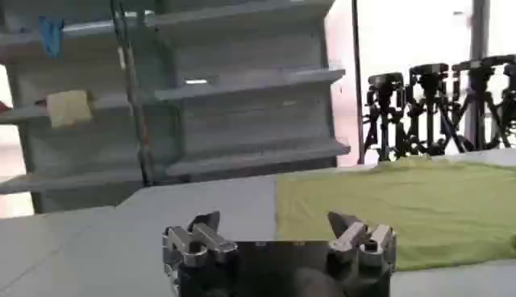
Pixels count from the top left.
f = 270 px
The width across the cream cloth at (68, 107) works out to 0.20 m.
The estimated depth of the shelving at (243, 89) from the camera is 1.21 m.
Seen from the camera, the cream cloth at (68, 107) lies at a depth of 1.23 m.
